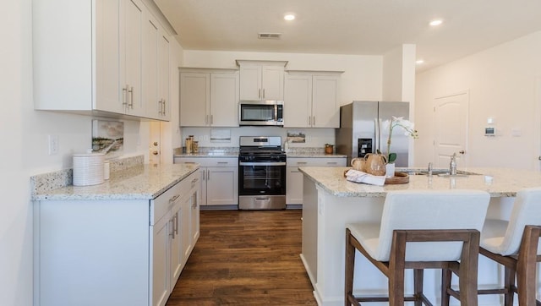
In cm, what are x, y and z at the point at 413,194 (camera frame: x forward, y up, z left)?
(125, -18, -62)

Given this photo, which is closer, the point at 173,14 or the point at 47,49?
the point at 47,49

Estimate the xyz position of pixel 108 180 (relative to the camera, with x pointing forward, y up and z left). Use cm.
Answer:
(203, -19, 114)

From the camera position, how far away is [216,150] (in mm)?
4910

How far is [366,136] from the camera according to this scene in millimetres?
4266

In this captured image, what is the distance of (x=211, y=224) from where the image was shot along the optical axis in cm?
377

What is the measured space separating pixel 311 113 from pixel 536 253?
3.61 metres

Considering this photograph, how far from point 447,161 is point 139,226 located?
572 centimetres

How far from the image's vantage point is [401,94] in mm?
4484

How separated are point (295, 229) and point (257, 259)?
948 mm

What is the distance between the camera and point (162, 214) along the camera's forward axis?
1766 mm

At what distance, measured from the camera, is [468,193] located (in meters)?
1.26

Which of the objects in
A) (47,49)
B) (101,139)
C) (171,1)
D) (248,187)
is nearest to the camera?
(47,49)

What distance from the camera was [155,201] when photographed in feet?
5.27

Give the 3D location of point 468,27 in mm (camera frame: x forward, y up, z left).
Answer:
(3709, 1621, -2559)

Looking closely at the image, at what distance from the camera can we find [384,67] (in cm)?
505

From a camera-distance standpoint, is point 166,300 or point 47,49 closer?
point 47,49

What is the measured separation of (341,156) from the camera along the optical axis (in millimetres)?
4516

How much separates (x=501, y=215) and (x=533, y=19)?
9.65 feet

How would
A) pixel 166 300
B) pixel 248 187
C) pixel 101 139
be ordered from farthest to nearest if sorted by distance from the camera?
pixel 248 187 → pixel 101 139 → pixel 166 300

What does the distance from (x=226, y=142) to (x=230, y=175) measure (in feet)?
2.46

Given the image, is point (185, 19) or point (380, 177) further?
point (185, 19)

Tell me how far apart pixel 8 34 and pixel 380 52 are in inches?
191
